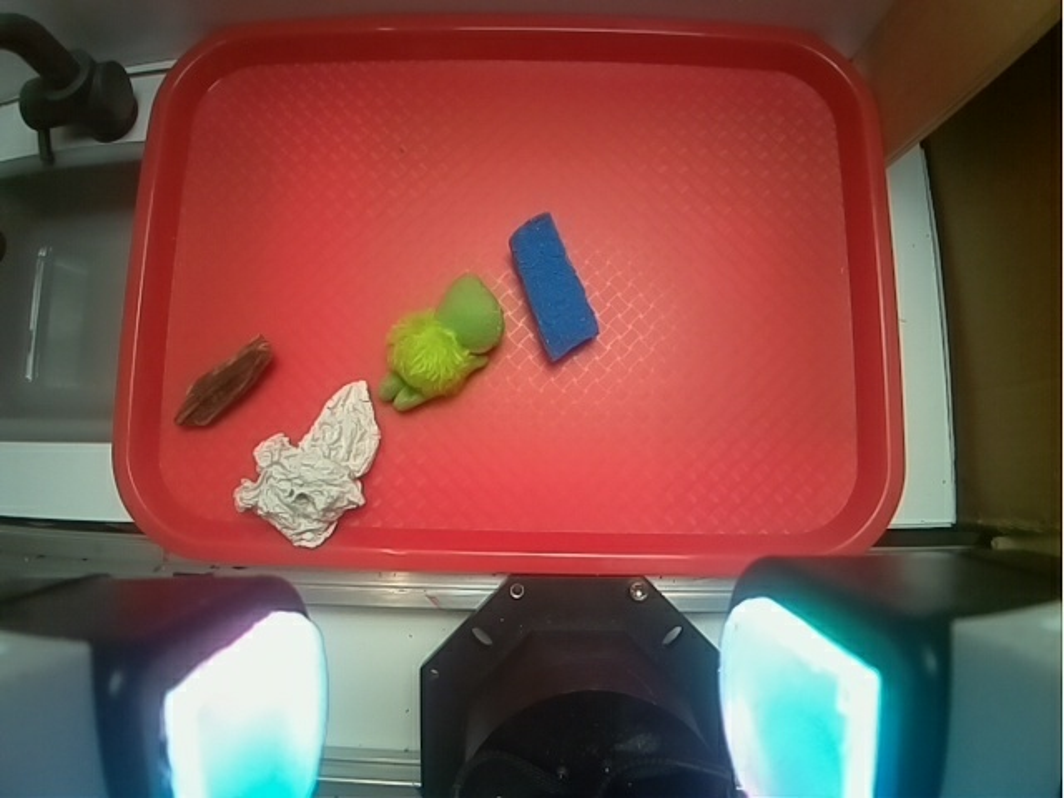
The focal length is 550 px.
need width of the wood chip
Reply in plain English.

I'd say 2.3 cm.

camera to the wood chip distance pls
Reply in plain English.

That's 31.3 cm.

